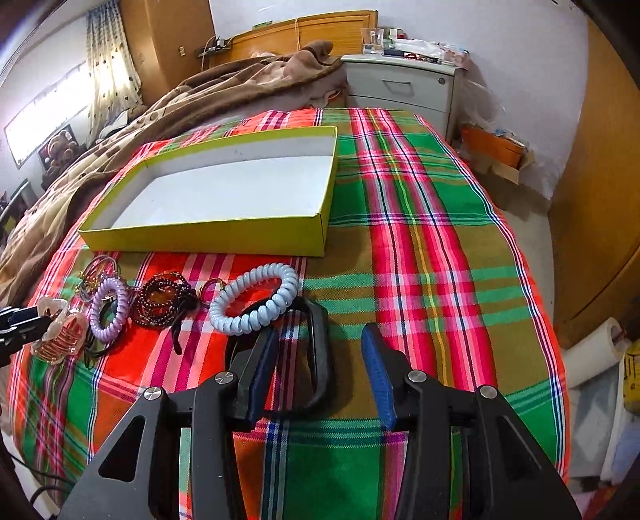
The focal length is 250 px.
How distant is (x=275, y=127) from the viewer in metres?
0.310

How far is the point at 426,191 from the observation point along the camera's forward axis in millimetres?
192

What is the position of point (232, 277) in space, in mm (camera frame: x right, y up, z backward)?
(-57, -6, -158)

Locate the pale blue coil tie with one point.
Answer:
(256,300)

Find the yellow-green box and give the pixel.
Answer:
(208, 236)

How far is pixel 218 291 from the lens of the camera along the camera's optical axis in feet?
0.497

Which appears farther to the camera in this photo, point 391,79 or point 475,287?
point 391,79

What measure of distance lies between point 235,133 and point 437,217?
306 millimetres

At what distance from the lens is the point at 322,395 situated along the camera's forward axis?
0.318 ft

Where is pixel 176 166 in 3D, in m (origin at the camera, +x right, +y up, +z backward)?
(-0.188, 0.136, -0.267)

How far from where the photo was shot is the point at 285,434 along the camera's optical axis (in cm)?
9.5

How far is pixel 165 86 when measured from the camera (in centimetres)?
125.3

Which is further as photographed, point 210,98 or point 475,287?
point 210,98

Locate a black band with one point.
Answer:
(320, 352)

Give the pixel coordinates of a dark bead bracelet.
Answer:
(164,298)

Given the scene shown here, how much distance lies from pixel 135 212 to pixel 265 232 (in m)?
0.204

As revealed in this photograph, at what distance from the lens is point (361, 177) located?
0.210m

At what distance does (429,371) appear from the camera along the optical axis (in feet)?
0.347

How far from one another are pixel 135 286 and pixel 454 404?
22.1cm

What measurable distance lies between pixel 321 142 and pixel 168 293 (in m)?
0.205

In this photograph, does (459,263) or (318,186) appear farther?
(318,186)
